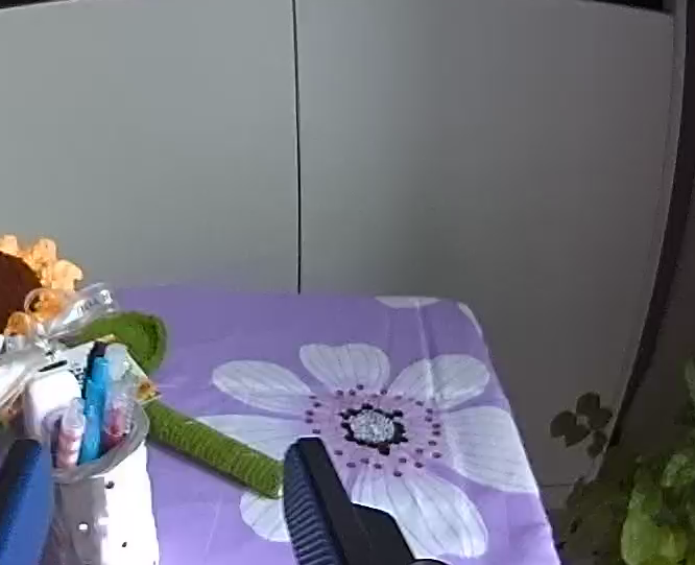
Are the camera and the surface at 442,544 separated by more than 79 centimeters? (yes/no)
no
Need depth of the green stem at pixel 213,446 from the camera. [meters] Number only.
0.392
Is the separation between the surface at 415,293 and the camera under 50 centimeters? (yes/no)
no
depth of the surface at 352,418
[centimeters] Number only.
46.1
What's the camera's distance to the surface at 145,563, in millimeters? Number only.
302
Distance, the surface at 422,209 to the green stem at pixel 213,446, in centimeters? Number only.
50.8
